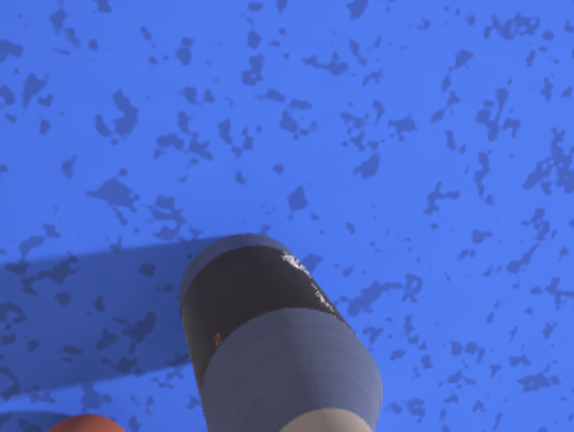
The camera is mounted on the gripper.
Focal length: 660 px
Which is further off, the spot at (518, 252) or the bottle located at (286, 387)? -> spot at (518, 252)
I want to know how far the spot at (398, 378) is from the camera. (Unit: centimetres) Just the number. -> 30.3
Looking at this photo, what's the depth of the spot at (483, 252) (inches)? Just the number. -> 11.6
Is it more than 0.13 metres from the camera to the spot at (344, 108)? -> yes
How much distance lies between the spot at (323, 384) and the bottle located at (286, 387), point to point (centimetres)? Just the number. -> 1.0
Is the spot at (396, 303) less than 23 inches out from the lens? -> yes
